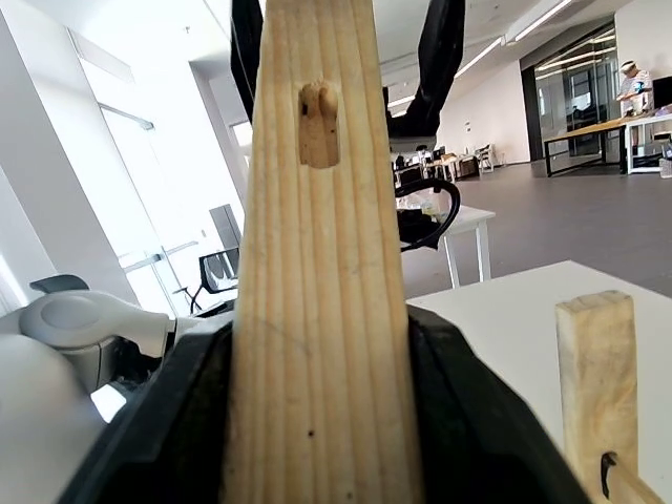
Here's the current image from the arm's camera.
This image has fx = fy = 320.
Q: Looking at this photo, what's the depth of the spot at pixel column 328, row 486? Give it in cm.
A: 6.6 cm
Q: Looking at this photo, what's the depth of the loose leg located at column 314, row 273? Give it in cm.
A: 8.1 cm
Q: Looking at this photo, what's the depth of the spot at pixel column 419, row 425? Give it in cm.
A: 7.0 cm
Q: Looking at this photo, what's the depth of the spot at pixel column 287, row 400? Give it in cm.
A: 7.2 cm
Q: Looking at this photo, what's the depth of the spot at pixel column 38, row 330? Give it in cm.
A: 27.1 cm
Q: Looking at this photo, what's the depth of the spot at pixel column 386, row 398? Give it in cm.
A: 7.1 cm
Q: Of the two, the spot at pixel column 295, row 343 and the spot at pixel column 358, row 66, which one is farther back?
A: the spot at pixel column 358, row 66
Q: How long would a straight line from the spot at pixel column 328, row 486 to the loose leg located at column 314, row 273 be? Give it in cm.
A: 4.7 cm
